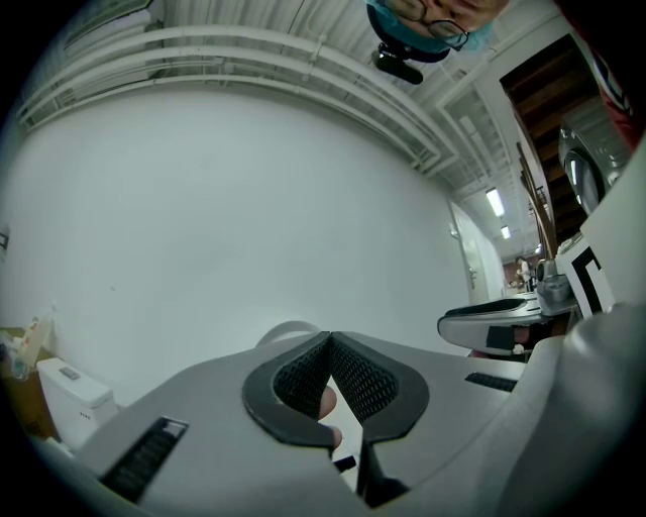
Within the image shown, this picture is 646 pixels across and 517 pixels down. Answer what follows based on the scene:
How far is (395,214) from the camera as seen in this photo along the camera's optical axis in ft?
3.315

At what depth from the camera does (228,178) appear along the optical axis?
58.3 centimetres

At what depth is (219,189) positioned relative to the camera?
552 mm

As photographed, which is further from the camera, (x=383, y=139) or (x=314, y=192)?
(x=383, y=139)

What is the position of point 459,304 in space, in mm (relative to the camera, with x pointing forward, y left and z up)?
(1163, -1297, -450)

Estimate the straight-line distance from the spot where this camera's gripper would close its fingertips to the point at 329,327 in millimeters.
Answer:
530

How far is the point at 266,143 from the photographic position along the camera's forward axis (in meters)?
0.724

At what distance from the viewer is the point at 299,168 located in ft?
2.502

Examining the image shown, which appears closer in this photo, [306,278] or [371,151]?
[306,278]

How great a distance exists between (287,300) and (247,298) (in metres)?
0.142

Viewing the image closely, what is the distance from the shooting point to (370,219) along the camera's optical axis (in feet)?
2.882

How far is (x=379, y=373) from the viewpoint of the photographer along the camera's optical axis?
63mm

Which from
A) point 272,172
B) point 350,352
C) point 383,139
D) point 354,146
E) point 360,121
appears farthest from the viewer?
point 383,139

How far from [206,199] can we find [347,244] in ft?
2.191

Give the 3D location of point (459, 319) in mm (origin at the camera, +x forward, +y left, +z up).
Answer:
(143, -163, -75)

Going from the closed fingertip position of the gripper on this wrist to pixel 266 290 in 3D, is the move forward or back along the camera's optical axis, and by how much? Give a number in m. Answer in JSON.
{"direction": "forward", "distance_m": 0.420}

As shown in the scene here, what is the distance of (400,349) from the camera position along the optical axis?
76 millimetres

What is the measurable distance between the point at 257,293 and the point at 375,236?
678 millimetres

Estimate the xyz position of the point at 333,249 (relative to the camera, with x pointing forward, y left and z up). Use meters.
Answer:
(0.703, -0.040, 0.037)

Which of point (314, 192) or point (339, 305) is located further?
point (314, 192)

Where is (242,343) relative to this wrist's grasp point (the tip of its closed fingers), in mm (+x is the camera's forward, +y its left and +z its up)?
(333, 286, -238)

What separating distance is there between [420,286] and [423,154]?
4.929ft

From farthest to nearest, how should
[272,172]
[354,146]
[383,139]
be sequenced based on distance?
[383,139], [354,146], [272,172]

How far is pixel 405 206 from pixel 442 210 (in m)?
0.875

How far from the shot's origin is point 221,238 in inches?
20.12

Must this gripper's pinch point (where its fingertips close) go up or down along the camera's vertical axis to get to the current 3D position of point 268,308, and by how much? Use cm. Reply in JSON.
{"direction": "down", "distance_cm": 12.7}

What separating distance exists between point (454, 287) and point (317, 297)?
54.30 inches
